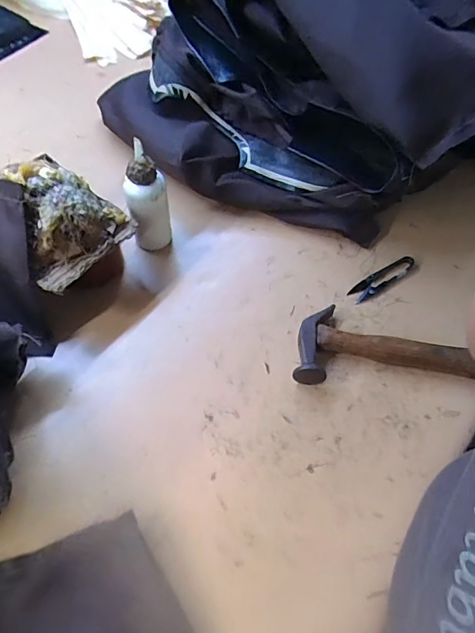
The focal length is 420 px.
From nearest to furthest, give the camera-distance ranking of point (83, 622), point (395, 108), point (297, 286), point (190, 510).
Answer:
point (83, 622) → point (190, 510) → point (395, 108) → point (297, 286)

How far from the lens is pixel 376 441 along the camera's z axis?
429mm

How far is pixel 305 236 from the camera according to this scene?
0.547 m

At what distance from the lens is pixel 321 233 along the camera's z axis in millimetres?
550

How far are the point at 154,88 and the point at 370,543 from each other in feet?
1.923

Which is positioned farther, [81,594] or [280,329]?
[280,329]

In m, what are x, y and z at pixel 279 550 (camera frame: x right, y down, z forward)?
(0.037, 0.207, 0.373)

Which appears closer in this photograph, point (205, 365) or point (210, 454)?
point (210, 454)

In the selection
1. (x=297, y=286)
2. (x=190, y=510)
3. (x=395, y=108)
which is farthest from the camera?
(x=297, y=286)

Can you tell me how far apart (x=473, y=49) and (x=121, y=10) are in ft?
1.957

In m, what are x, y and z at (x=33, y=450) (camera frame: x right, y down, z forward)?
(-0.193, 0.127, 0.400)

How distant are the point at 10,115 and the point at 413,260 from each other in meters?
0.643

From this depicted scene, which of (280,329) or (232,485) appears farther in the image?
(280,329)

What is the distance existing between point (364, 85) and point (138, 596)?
1.904 ft

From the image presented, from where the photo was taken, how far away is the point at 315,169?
51.3cm

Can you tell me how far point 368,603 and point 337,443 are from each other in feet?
0.438

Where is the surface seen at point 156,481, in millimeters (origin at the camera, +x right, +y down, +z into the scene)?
(-76, 154, 395)

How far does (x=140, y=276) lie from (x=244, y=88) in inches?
11.22

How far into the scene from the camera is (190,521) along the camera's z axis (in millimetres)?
376

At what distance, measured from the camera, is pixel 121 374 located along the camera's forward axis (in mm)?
449

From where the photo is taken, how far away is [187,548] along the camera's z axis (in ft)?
1.200

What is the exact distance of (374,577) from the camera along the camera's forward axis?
1.183 ft

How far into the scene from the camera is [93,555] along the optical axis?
349 millimetres
